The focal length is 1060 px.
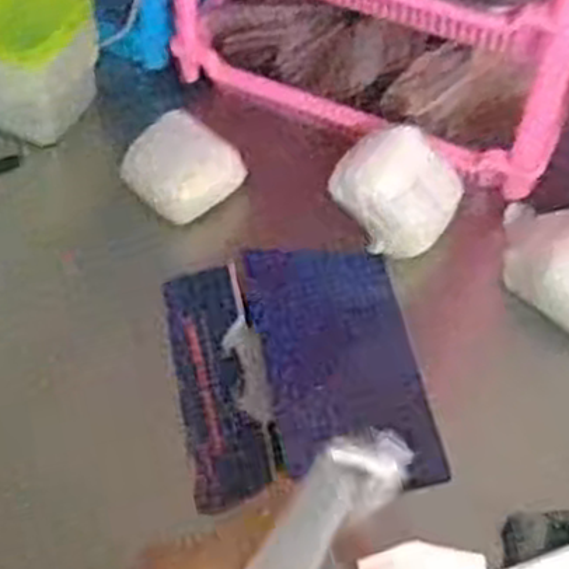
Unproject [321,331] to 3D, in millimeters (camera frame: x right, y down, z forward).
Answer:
(24, 31, 737)

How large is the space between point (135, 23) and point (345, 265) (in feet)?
0.877

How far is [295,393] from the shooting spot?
71.2 centimetres

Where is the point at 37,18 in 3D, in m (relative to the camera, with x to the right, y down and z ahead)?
(-0.191, -0.206, 0.794)

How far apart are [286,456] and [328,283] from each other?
0.426 ft

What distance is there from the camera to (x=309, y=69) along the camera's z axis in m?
0.852

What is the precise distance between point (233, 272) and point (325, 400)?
11.4cm

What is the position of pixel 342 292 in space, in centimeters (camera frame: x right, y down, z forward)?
(3.9, 0.4, 75.5)

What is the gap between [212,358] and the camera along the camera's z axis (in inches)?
28.59

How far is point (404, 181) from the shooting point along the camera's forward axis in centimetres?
75.8

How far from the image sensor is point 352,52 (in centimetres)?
83.5

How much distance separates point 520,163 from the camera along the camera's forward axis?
2.556ft

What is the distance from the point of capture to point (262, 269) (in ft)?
2.487

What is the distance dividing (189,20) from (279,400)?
31.0 centimetres

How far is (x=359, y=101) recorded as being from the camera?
2.792 ft

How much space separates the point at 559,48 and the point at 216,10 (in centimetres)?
29.8

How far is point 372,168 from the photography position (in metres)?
0.757
